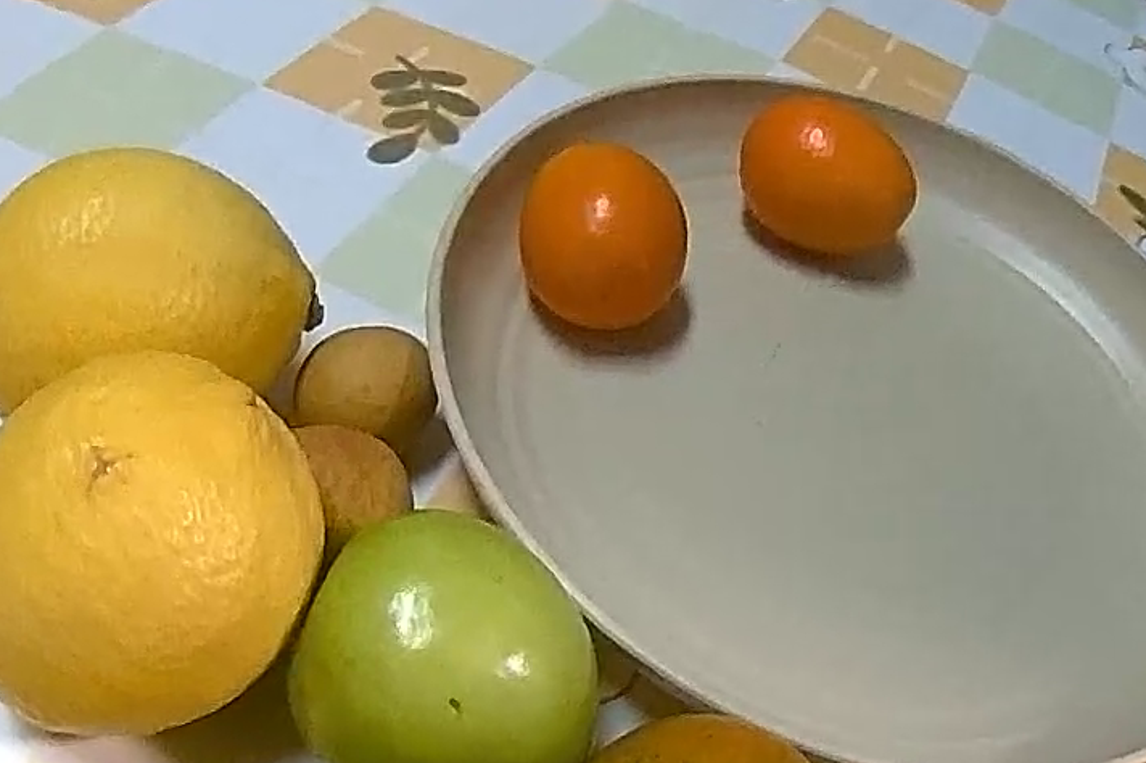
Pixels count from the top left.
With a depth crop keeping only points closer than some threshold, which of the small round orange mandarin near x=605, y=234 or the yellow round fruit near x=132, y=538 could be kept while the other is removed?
the yellow round fruit
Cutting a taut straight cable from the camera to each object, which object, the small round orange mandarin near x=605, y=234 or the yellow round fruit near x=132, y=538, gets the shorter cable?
the yellow round fruit
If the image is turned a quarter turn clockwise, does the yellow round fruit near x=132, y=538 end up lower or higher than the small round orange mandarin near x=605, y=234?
higher
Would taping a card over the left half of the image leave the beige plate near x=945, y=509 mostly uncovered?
yes
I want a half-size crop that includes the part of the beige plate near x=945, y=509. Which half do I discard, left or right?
left
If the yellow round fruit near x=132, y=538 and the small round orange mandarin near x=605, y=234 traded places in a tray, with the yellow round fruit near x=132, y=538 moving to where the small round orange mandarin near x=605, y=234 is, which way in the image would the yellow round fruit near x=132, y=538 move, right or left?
right
